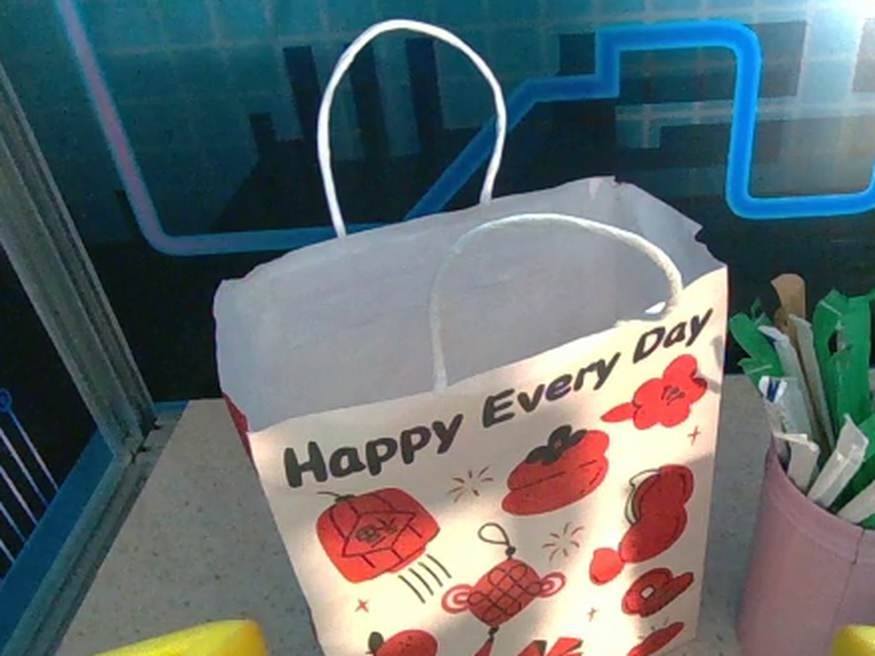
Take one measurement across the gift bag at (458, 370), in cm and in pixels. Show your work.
Real size ≈ 20.0 cm
Opposite edges: (253, 454), (717, 265)
Size in the image = sqrt((717 - 253)^2 + (454 - 265)^2) = 501 px
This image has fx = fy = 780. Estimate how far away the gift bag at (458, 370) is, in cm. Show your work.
Depth = focal length * real size / size in the image = 780 * 20.0 / 501 = 31.1 cm
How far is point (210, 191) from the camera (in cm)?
61.1
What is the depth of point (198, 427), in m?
0.680
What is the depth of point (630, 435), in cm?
36.0
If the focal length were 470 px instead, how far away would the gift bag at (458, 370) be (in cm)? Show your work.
Depth = focal length * real size / size in the image = 470 * 20.0 / 501 = 18.8 cm
